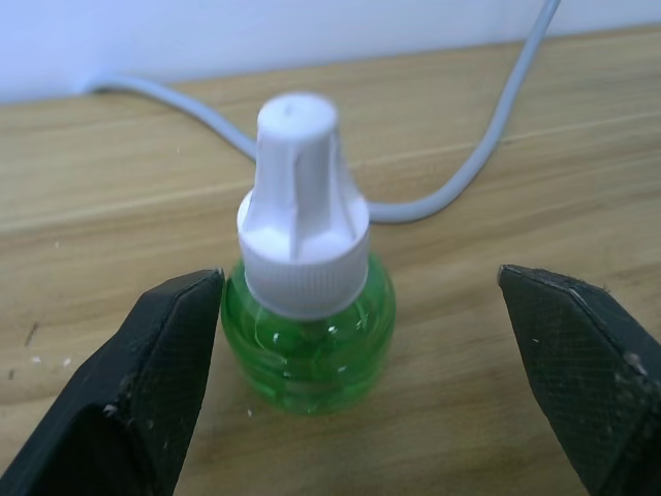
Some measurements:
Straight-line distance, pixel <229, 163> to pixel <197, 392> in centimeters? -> Straight line: 12.0 centimeters.
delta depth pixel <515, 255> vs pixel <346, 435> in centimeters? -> 3.7 centimeters behind.
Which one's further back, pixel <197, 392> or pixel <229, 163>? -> My answer is pixel <229, 163>.
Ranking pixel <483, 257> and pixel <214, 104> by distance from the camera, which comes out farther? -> Pixel <214, 104>.
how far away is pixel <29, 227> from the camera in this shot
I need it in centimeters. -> Estimated at 15.5 centimeters.
